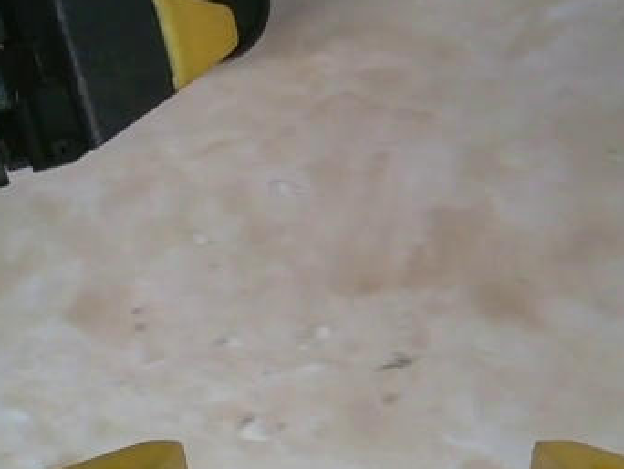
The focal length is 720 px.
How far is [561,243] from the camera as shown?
295mm

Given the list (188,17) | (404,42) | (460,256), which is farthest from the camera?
(404,42)

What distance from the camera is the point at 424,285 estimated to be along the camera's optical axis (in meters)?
0.317

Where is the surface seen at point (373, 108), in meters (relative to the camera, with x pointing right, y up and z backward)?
(0.029, 0.060, -0.338)

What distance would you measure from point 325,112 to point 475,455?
171 mm

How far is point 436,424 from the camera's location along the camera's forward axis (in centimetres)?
30.8

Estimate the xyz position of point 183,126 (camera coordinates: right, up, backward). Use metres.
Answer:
(-0.067, 0.057, -0.381)

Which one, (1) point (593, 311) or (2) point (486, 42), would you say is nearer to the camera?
(1) point (593, 311)

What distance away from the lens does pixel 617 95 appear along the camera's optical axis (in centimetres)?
29.3

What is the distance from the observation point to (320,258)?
34.0 cm

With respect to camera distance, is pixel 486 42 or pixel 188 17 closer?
pixel 188 17

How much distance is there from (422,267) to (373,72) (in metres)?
0.097

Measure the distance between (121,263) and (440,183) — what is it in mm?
175

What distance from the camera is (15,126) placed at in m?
0.231

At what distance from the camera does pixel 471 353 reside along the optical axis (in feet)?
1.002

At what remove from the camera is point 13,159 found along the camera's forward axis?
0.237 metres

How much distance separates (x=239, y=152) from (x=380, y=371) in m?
0.130

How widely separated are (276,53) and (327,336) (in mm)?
144

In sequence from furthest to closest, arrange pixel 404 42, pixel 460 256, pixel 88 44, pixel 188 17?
pixel 404 42, pixel 460 256, pixel 188 17, pixel 88 44

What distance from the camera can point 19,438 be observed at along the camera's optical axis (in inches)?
15.70

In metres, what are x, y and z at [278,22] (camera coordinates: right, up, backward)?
(-0.017, 0.109, -0.366)

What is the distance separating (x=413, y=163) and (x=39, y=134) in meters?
0.162
